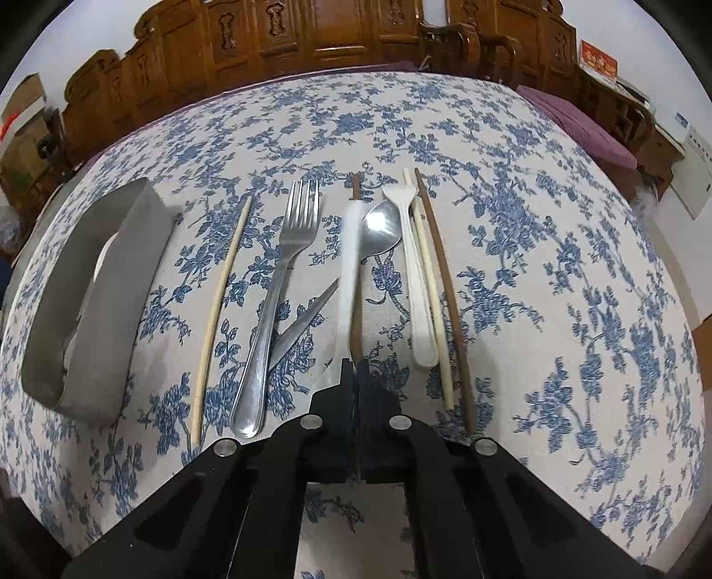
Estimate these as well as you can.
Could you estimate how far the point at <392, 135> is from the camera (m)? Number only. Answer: 0.259
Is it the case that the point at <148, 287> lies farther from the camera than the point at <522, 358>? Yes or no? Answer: Yes.
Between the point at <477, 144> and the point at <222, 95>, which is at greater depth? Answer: point at <222, 95>
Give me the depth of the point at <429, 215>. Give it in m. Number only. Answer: 0.191
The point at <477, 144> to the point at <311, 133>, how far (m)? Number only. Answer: 0.190
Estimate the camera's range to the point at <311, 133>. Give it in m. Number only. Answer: 0.273
